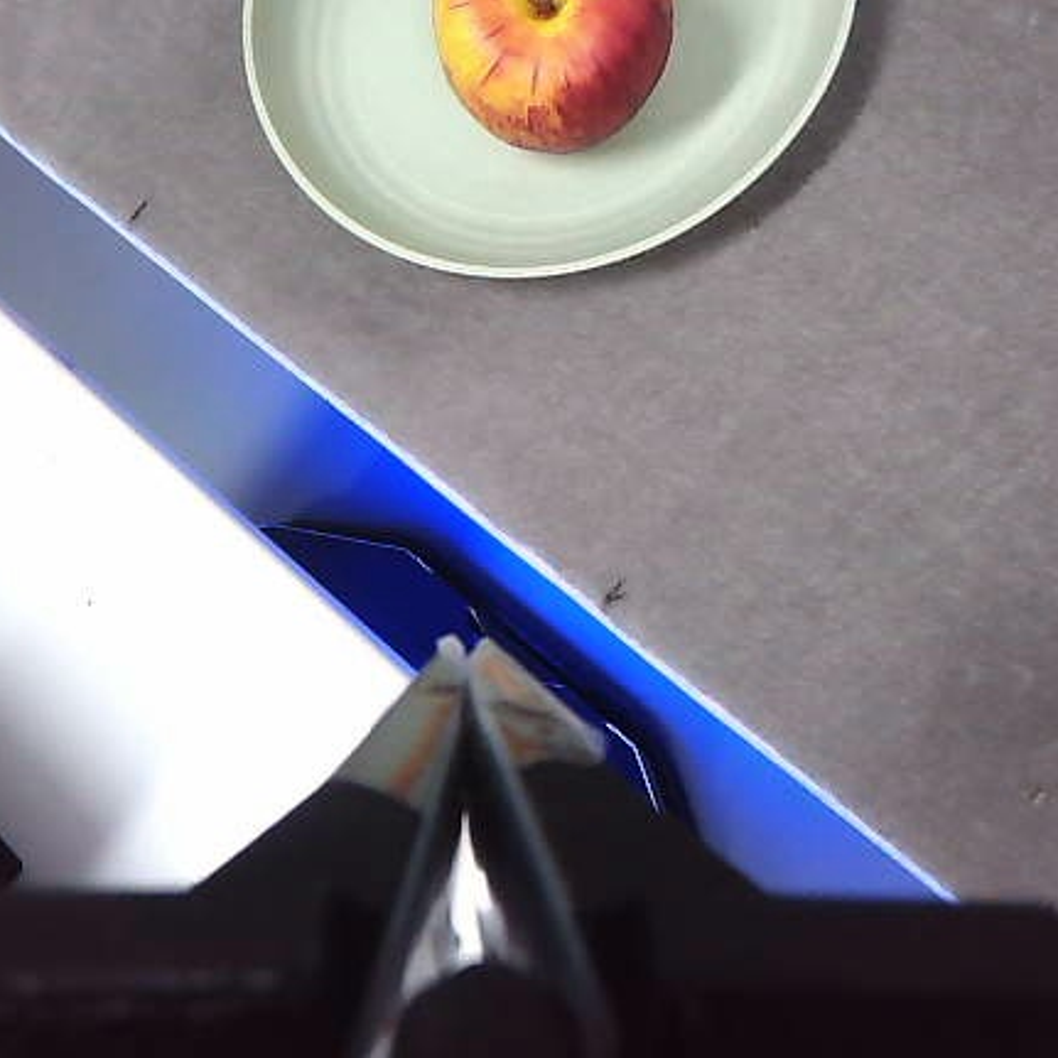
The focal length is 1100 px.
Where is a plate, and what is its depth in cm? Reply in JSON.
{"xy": [376, 111], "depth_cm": 39.4}
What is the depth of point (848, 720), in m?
0.320
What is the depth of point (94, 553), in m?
0.377
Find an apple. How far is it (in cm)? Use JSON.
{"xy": [553, 13], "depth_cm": 31.8}
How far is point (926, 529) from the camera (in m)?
0.326
